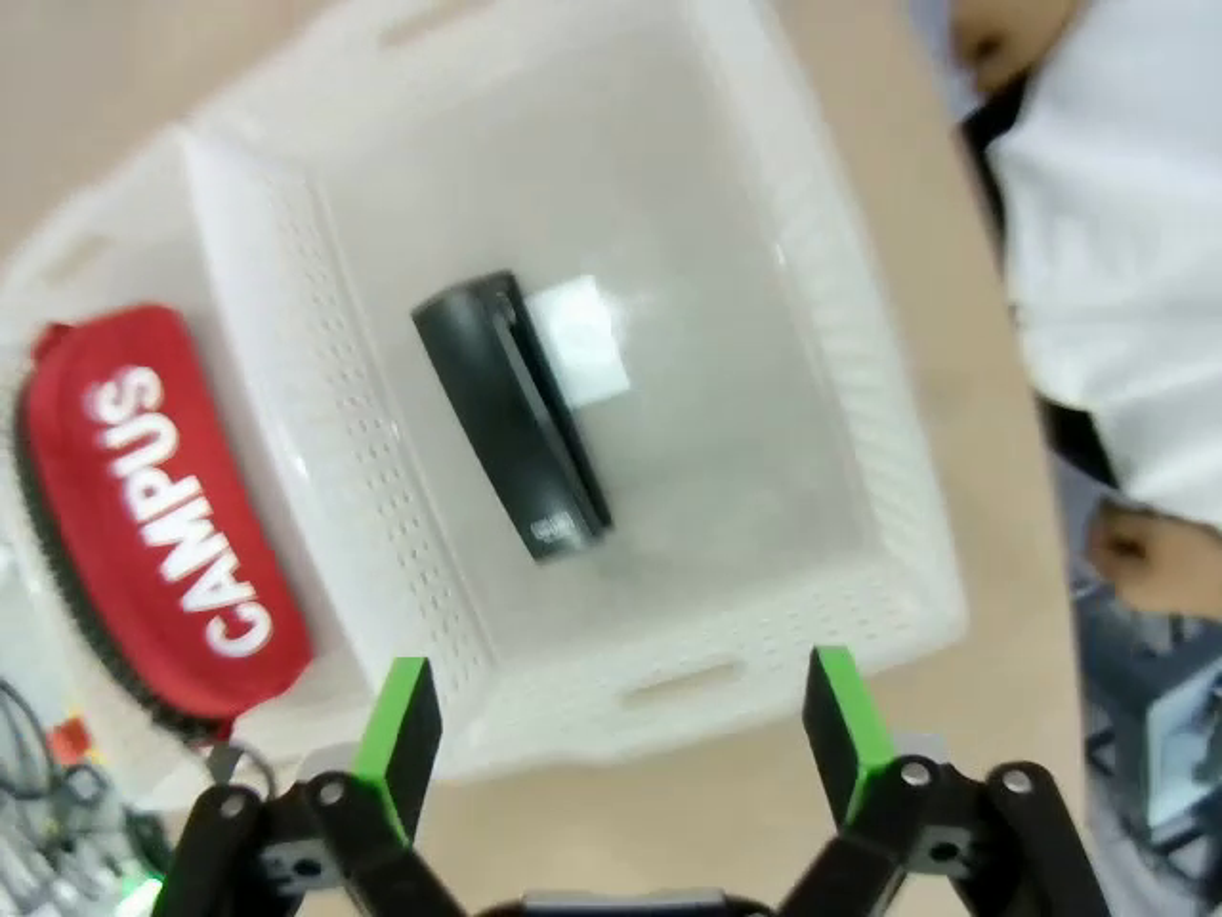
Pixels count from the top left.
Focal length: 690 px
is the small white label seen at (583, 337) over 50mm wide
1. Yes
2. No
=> 2. No
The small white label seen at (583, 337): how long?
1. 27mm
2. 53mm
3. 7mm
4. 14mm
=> 2. 53mm
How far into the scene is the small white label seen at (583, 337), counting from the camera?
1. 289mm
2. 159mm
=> 1. 289mm
